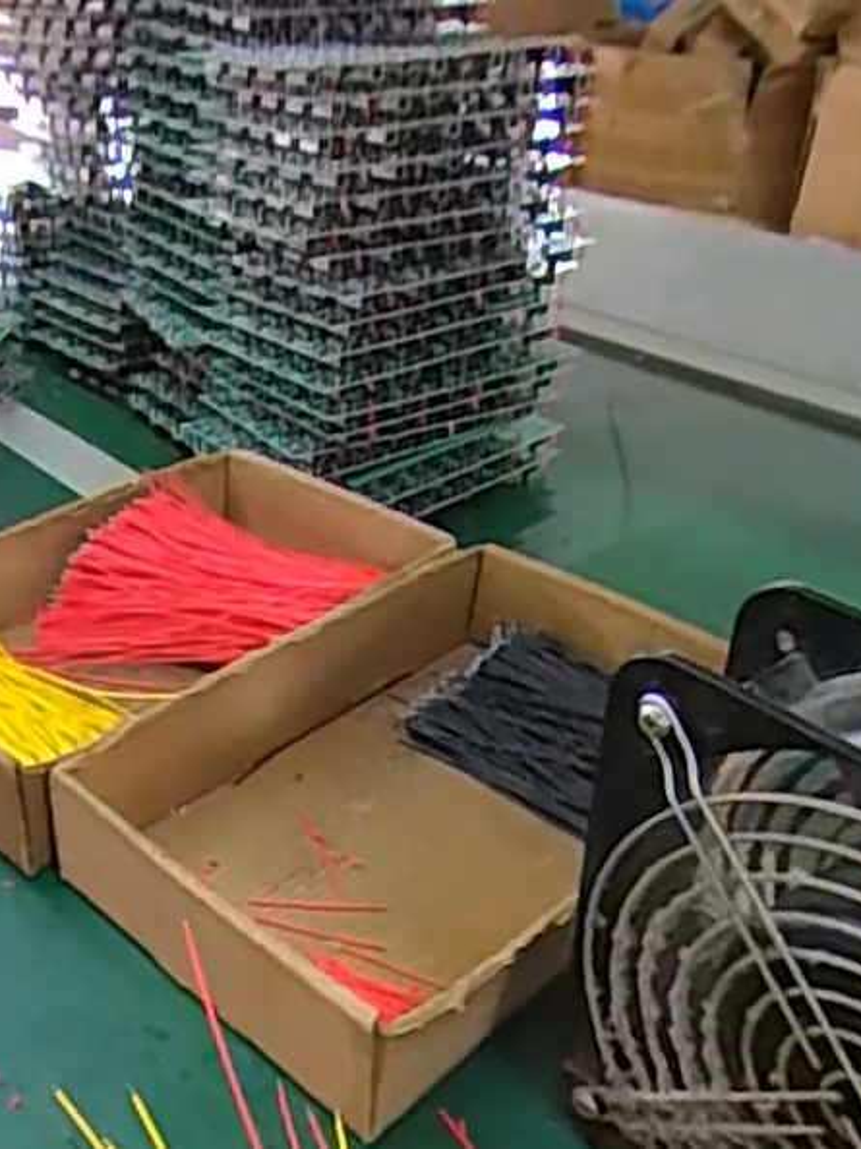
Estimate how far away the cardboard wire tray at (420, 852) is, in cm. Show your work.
Edges: (694, 625), (279, 1070)
Real size ≈ 21.1 cm
Size in pixels = √((694 - 279)² + (1070 - 625)²) = 608 px
Focal length ≈ 1240 px
Distance from the camera = focal length × real size / size in pixels = 1240 × 21.1 / 608 = 43.0 cm
